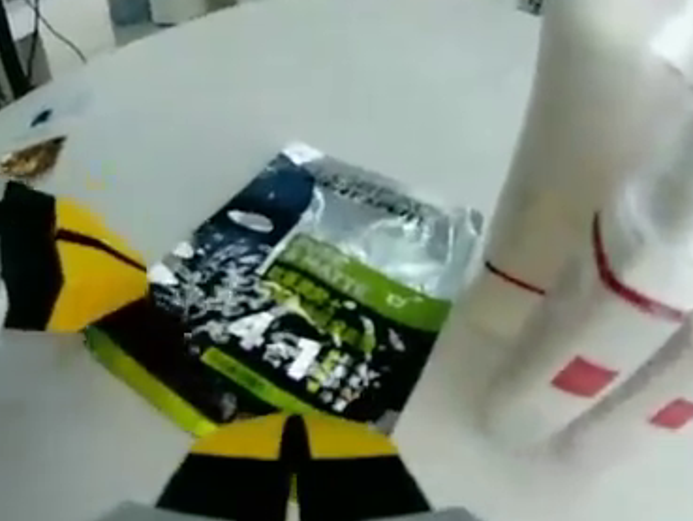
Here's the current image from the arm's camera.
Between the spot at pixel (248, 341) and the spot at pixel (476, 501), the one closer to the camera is the spot at pixel (476, 501).
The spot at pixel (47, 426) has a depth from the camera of 0.107 metres.
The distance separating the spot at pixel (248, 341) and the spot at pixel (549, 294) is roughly 0.104 metres.
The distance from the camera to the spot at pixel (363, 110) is 0.277 metres.
